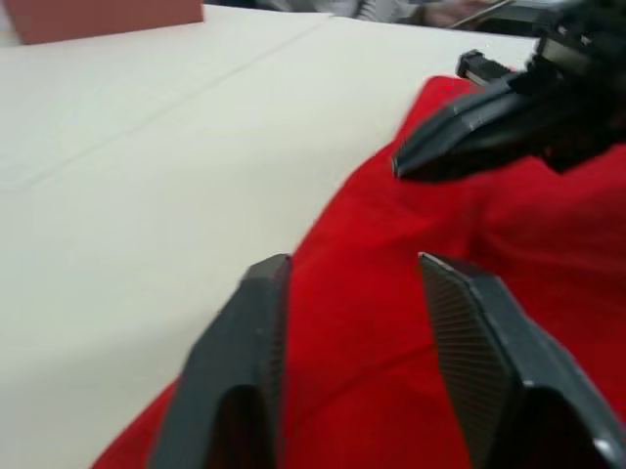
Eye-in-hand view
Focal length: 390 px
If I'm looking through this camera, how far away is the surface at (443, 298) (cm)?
8.3
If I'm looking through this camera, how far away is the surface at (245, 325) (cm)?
6.6
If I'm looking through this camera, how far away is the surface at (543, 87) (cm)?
15.0
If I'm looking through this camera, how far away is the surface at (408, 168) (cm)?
17.2
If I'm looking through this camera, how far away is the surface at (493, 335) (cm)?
6.3
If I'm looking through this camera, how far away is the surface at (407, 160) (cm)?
17.4
